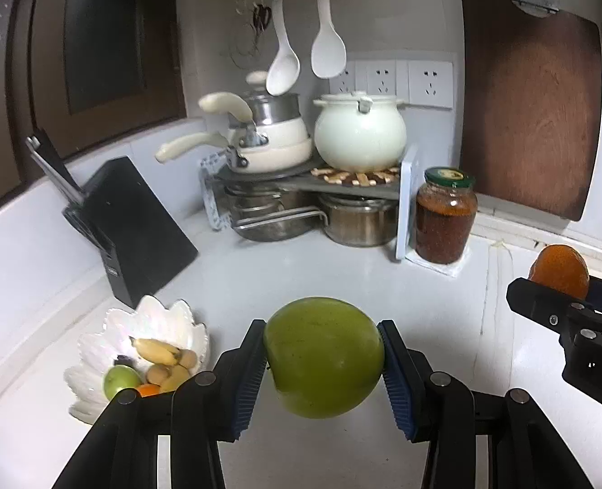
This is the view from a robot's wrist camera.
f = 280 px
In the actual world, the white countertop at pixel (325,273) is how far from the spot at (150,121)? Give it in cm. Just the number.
49.6
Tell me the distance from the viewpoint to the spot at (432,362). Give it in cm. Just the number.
27.1
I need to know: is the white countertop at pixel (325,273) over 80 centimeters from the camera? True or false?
False.
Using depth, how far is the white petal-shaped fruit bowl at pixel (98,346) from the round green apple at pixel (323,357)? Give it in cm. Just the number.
34.6
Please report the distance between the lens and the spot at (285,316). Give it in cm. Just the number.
9.6
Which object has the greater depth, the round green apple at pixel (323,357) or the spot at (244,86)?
spot at (244,86)
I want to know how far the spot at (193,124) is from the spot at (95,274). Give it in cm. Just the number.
36.6
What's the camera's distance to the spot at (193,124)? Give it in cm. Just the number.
53.5
